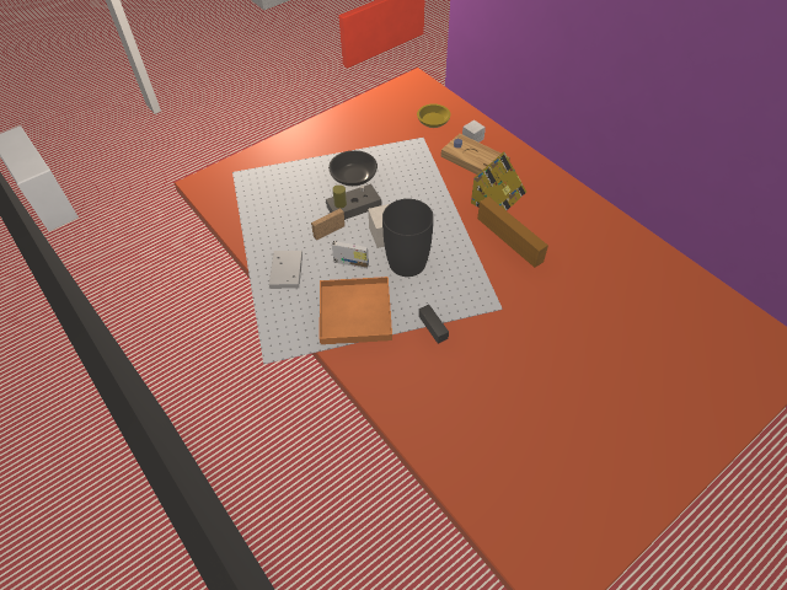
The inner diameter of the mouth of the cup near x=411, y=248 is 83 millimetres.
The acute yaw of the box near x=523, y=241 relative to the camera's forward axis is 36°.
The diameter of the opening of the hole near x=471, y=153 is 34 millimetres.
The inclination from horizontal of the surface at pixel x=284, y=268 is 1°.
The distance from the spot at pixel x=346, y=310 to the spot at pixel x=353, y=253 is 106 millimetres.
